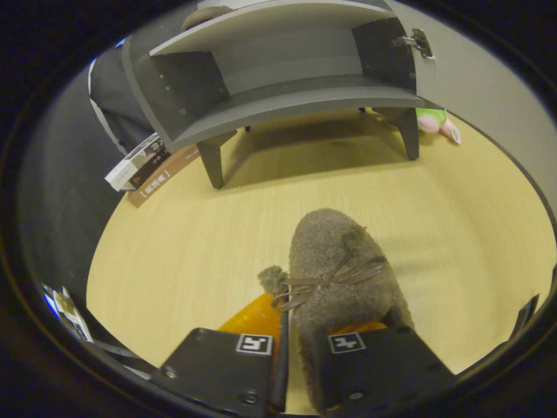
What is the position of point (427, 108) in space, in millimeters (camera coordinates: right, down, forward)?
(199, -162, 153)

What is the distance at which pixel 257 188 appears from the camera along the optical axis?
11.81 inches

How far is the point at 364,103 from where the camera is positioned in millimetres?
181

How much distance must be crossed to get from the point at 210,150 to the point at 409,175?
32.2 centimetres

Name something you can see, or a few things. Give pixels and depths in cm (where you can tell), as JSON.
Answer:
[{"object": "bare wooden floor", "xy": [440, 220], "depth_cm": 16.4}, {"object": "fuzzy brown shoe", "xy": [336, 268]}, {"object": "shoe cabinet", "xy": [277, 75], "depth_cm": 36.5}]

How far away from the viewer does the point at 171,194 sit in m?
0.39

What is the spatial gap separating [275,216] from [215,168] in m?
0.16

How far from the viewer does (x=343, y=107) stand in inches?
7.60

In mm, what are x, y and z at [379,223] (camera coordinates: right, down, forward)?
(115, 20, 193)

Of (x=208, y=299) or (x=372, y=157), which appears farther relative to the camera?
(x=372, y=157)

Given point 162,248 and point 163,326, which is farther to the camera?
point 162,248

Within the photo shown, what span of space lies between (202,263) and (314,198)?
18.5cm

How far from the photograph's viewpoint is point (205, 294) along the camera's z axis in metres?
0.20

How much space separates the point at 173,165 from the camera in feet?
1.47

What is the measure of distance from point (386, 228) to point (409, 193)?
0.245 ft

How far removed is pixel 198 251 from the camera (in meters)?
0.25

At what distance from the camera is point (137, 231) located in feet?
1.10
